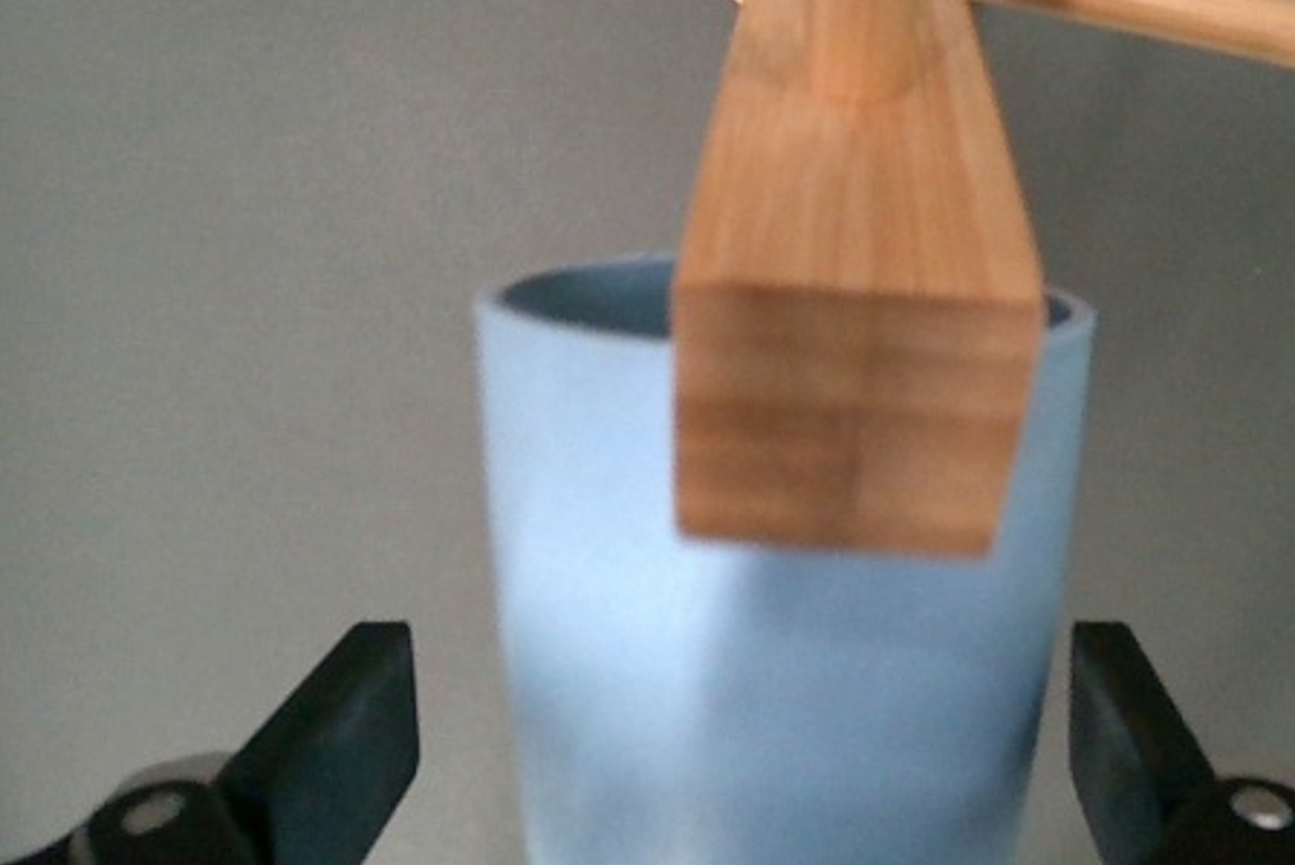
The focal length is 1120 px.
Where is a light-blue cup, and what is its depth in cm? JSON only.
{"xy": [776, 742], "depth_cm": 12.2}
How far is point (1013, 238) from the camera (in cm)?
8.4
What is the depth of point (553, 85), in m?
0.434
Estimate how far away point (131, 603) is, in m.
0.604
